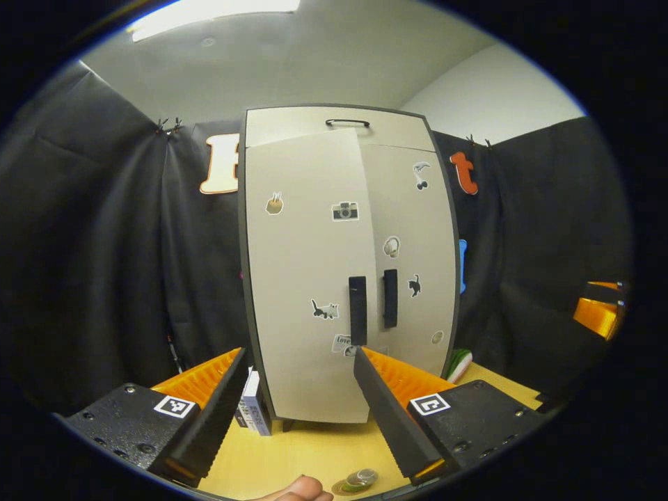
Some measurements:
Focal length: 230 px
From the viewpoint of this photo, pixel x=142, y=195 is 42.3cm away.
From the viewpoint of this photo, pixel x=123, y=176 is 35.1cm away.
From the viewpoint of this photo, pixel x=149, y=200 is 44.7cm away.
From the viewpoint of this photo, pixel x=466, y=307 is 53.6cm away.
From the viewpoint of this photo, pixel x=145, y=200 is 43.1cm away.
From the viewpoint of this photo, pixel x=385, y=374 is 10.2cm away.
